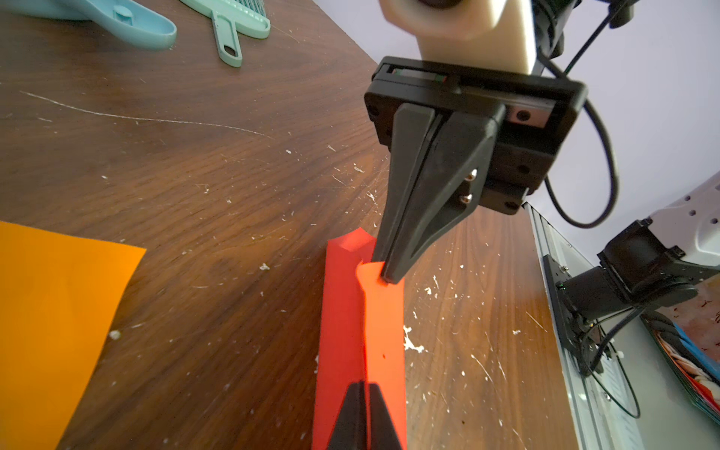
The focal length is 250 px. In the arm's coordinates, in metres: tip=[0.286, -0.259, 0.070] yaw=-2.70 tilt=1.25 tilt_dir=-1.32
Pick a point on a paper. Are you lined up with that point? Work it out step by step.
Paper: pixel (63, 275)
Spot straight below the gripper: (316, 411)
Offset right in the image ≈ -0.119 m
Offset up in the image ≈ 0.038 m
Image right, in the arm's axes = (cos(yaw), sin(yaw)) = (cos(-2.70), sin(-2.70)) = (-0.904, -0.427)
Image up, in the arm's axes = (-sin(yaw), cos(yaw)) = (0.427, -0.904)
Move = offset right × image right + offset up × image up = -0.119 × (-0.904, -0.427) + 0.038 × (0.427, -0.904) = (0.124, 0.016) m
Target = tip + move = (0.286, -0.259) + (0.124, 0.016) = (0.410, -0.243) m
Distance to move = √(0.124² + 0.016²) = 0.125 m
Lined up (within 0.02 m)? 0.125 ≥ 0.02, so no
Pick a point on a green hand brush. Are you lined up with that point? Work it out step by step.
Green hand brush: pixel (236, 16)
Spot straight below the gripper: (316, 411)
Offset right in the image ≈ -0.152 m
Offset up in the image ≈ 0.360 m
Image right, in the arm's axes = (cos(yaw), sin(yaw)) = (cos(-2.70), sin(-2.70)) = (-0.904, -0.427)
Image up, in the arm's axes = (-sin(yaw), cos(yaw)) = (0.427, -0.904)
Move = offset right × image right + offset up × image up = -0.152 × (-0.904, -0.427) + 0.360 × (0.427, -0.904) = (0.291, -0.261) m
Target = tip + move = (0.286, -0.259) + (0.291, -0.261) = (0.577, -0.520) m
Distance to move = √(0.291² + (-0.261)²) = 0.391 m
Lined up (within 0.02 m)? 0.391 ≥ 0.02, so no
